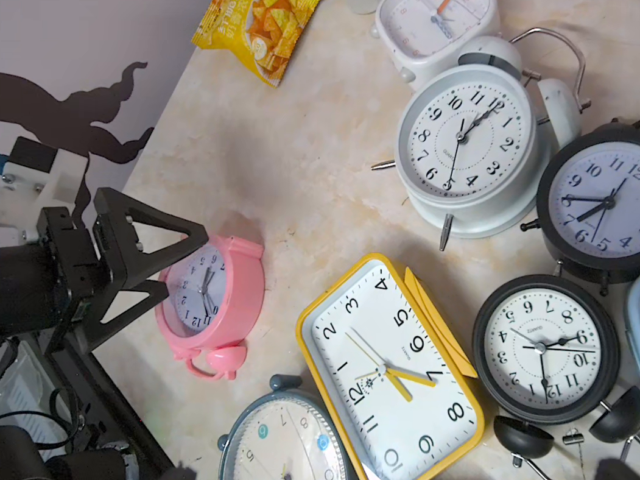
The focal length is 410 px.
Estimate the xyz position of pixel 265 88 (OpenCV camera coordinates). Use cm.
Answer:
(-5.7, -16.1, 49.7)

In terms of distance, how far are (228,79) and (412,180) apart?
1.079 feet

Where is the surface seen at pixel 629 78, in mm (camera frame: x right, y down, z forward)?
(229, -112, 269)

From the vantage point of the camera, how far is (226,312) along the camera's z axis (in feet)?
1.280

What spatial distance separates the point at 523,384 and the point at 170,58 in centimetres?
62.3

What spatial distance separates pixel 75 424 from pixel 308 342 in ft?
1.099

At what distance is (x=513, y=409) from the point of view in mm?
221

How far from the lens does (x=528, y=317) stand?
0.771 feet

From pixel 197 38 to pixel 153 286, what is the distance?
308 millimetres

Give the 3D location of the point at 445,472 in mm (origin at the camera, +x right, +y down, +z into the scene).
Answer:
(91, 156, 278)

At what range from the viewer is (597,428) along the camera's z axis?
0.202 meters

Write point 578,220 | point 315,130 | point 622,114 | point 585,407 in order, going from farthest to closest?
point 315,130 > point 622,114 > point 578,220 > point 585,407

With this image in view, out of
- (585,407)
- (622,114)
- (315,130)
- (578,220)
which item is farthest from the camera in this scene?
(315,130)

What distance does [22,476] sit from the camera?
1.177 feet

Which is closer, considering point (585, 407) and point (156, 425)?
point (585, 407)

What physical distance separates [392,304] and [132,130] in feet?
1.671

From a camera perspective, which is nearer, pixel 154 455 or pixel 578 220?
pixel 578 220

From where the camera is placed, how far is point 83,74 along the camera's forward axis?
1.944 ft

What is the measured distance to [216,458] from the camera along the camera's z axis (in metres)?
0.401

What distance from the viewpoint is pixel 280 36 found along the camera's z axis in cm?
46.8

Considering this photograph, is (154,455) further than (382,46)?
Yes

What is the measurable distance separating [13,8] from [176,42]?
0.177 m

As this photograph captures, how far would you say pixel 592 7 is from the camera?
298 millimetres
